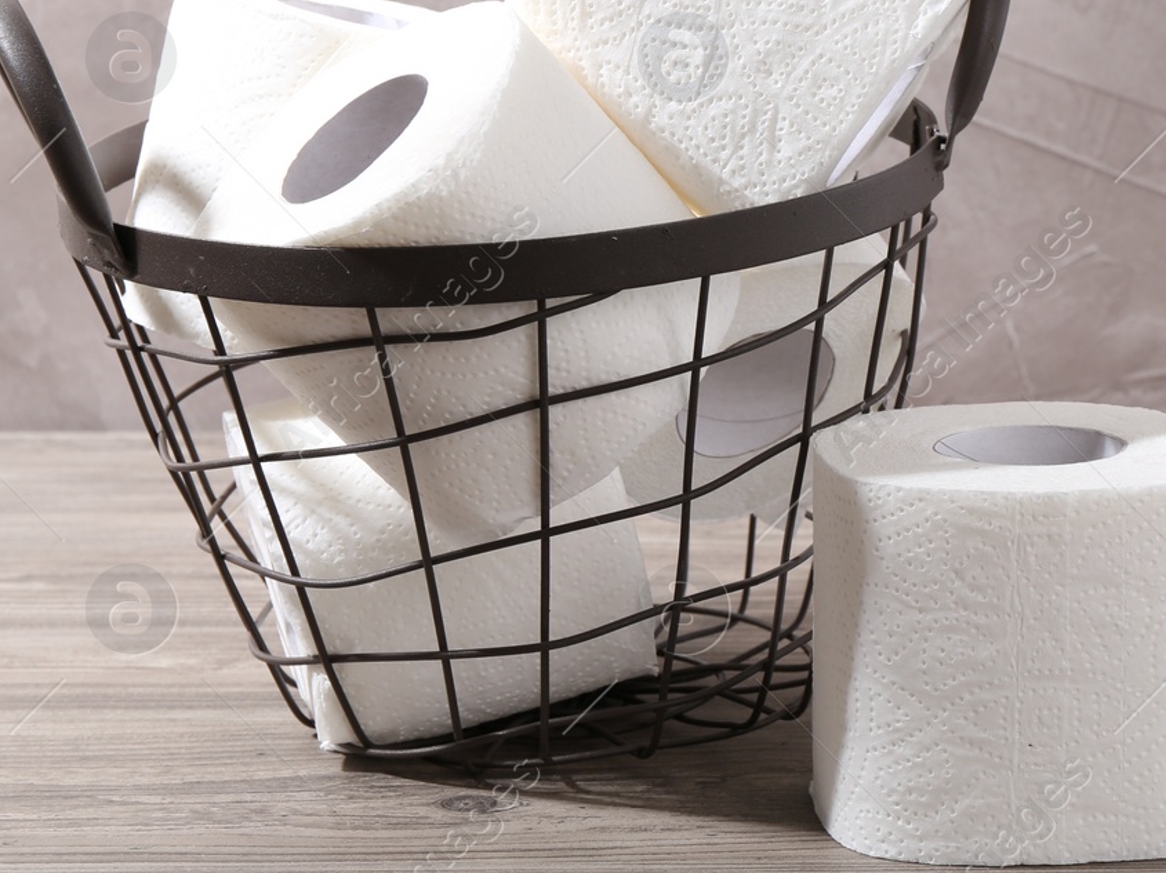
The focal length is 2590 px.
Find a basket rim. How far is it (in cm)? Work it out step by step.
Pixel: (515, 259)
Opposite edges: (77, 259), (933, 199)
Size in pixels = √((933 − 77)² + (259 − 199)²) = 858 px
Real size ≈ 20.9 cm
Depth = focal length × real size ÷ size in pixels = 2590 × 20.9 ÷ 858 = 63.1 cm
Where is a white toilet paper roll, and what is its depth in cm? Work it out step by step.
Pixel: (462, 184)
Opposite edges: (356, 47), (585, 484)
Size in pixels = √((585 − 356)² + (484 − 47)²) = 493 px
Real size ≈ 12.3 cm
Depth = focal length × real size ÷ size in pixels = 2590 × 12.3 ÷ 493 = 64.6 cm
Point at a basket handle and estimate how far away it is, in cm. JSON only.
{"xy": [43, 109], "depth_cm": 62.6}
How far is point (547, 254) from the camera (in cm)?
62.5
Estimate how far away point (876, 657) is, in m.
0.65
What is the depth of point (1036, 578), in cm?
63.2
